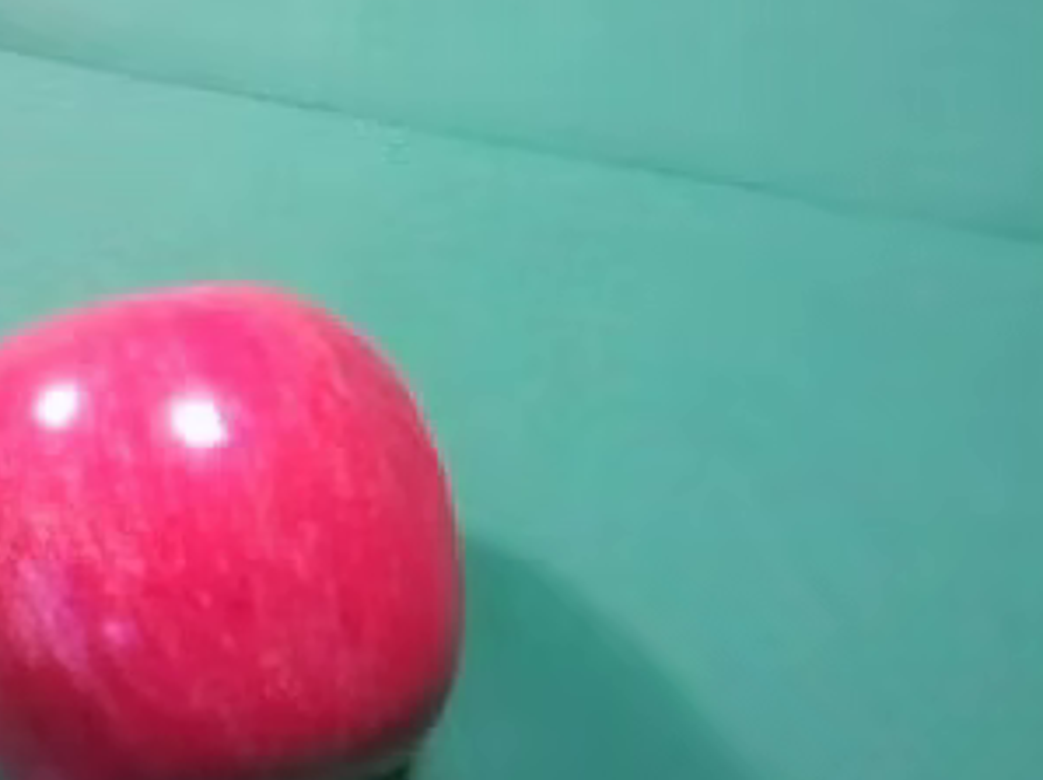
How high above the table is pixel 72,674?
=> 7.3 centimeters
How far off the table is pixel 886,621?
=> 0.0 centimeters
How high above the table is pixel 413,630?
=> 5.8 centimeters
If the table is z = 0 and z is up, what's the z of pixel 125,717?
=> 7.0 centimeters
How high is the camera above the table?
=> 28.1 centimeters
